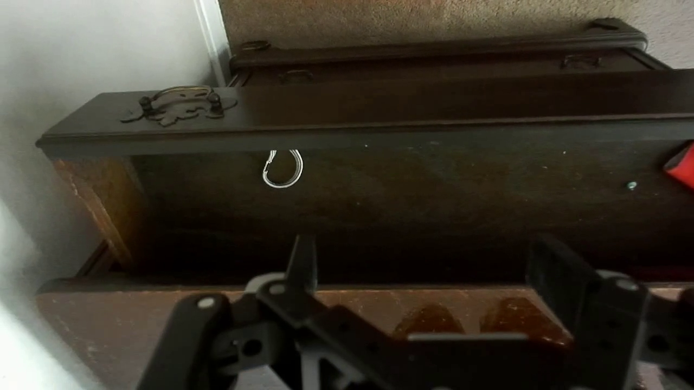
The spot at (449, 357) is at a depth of 8.3 centimeters.
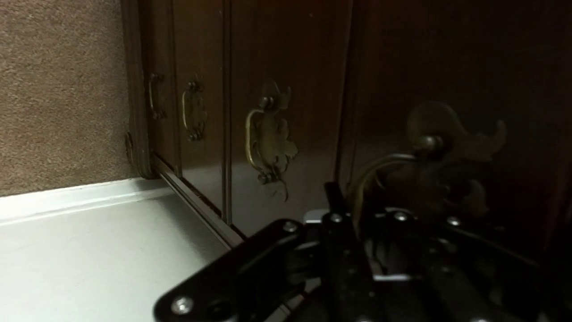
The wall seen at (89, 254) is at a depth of 49.4 centimeters.
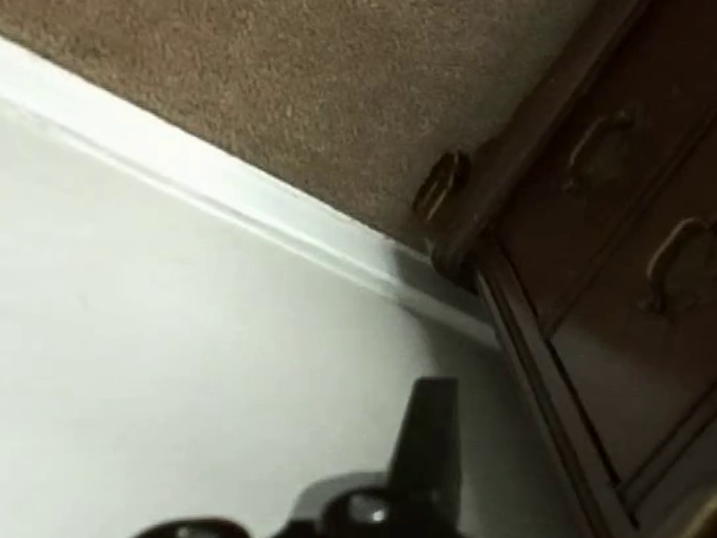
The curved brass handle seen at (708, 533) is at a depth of 21.9 centimeters.
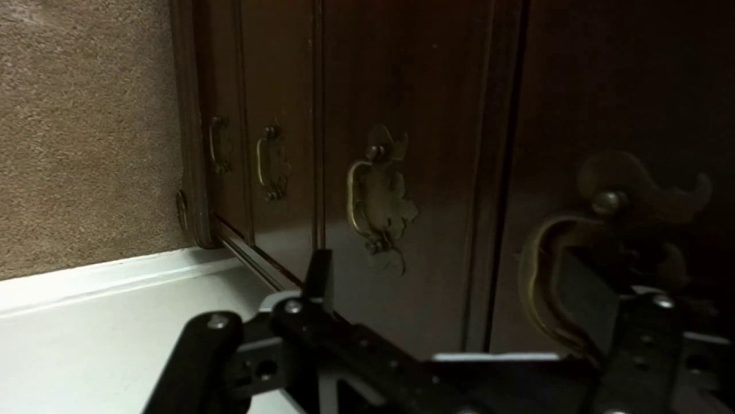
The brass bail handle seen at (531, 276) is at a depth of 17.1 centimeters.
